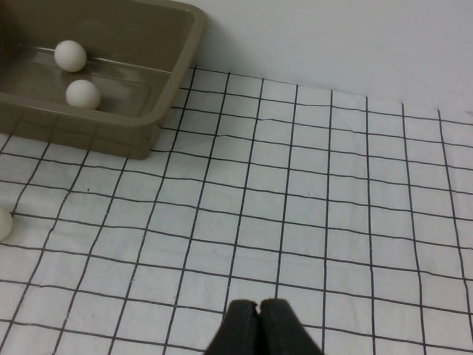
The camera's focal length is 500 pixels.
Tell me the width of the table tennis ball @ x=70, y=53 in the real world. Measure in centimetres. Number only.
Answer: 4.0
